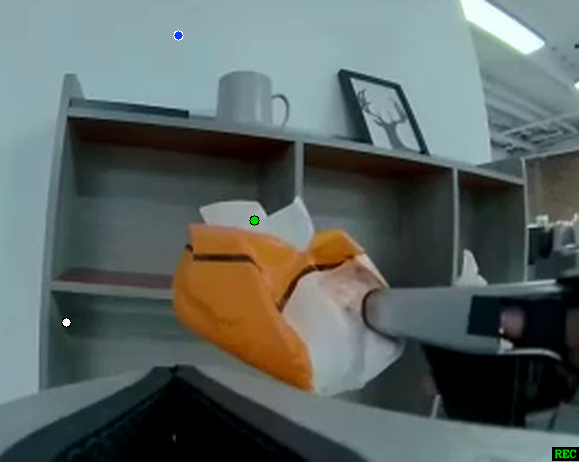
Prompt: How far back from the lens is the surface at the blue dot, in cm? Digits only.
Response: 50.0

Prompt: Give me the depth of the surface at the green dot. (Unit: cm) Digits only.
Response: 19.6

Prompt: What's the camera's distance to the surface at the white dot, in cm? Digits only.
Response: 37.7

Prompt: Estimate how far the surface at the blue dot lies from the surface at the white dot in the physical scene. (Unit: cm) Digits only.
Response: 51.6

